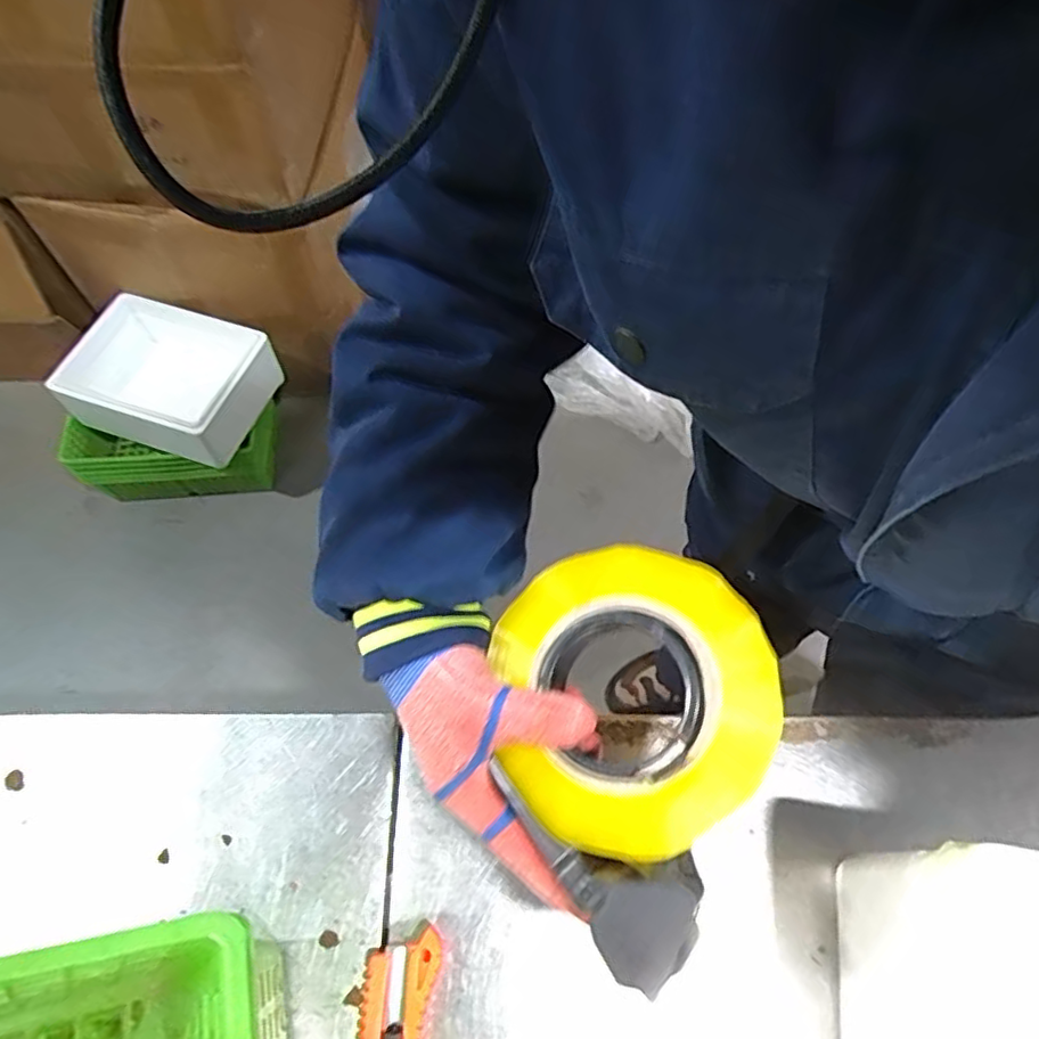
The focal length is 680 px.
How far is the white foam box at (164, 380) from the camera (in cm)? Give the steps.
Endpoints: (75, 344), (267, 406)
Physical span ≈ 35.1 cm
Apparent span = √((267 - 75)² + (406 - 344)²) = 202 px
Depth = focal length · physical span / apparent span = 680 · 35.1 / 202 = 118.2 cm
